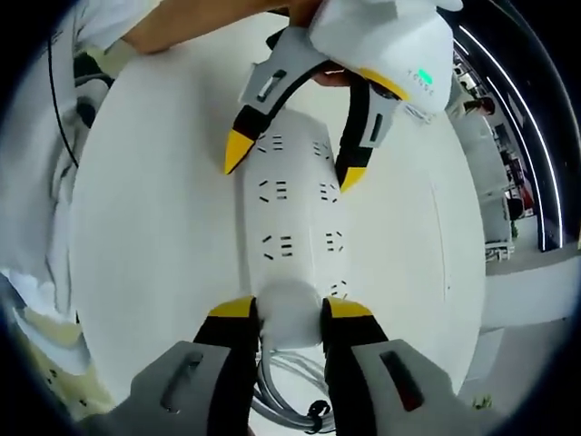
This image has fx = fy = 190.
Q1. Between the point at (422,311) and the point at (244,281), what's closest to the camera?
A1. The point at (244,281)

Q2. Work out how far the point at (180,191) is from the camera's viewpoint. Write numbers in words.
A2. One hundred fifty millimetres

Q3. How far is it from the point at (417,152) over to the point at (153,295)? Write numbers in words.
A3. Four hundred seventy-nine millimetres

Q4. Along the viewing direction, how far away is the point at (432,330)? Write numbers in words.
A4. Two hundred fifty-one millimetres

